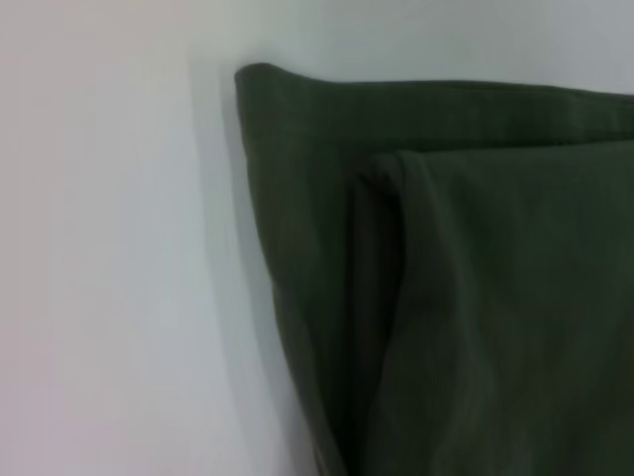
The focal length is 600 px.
Question: Is the surface at (137, 260) farther from the camera than the surface at (484, 260), or is it the other way around?
Answer: surface at (484, 260)

Question: Which is closest to the camera between the surface at (427, 100) and the surface at (156, 401)?
Answer: surface at (156, 401)

Question: Report the depth value at the surface at (69, 262). I need it in cm. No need to be exact. Just the number.
Answer: 16

Question: How far off is the surface at (275, 307) from whoever took this picture in cm? No need to be exact. Just the number.
Answer: 18

Question: What's the distance between the surface at (229, 377) and the surface at (484, 260) in cm? No need to be exact. Just the number.
Answer: 9

Question: Length of the straight line joining the surface at (137, 260) and the surface at (275, 307) in cm? No need to be exact. Just the number.
Answer: 4

Question: Give me the range from the camera to the surface at (229, 377). I need it in cm. No need to be exact. Just the number.
Answer: 18

